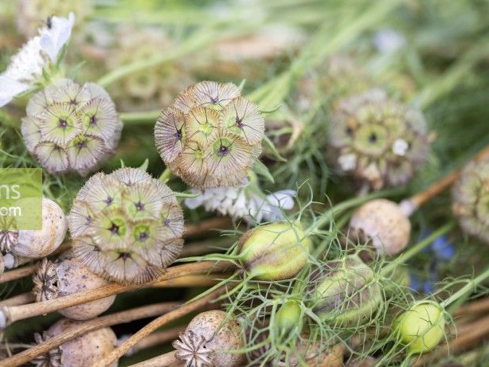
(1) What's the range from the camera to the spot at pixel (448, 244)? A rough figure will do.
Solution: Approximately 13 in
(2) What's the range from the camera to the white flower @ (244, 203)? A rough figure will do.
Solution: Approximately 12 in
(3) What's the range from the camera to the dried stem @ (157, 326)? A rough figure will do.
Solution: Approximately 11 in
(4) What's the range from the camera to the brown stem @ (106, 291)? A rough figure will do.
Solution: Approximately 11 in
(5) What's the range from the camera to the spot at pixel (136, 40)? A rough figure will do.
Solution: Approximately 14 in
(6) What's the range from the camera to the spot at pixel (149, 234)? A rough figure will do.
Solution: Approximately 10 in
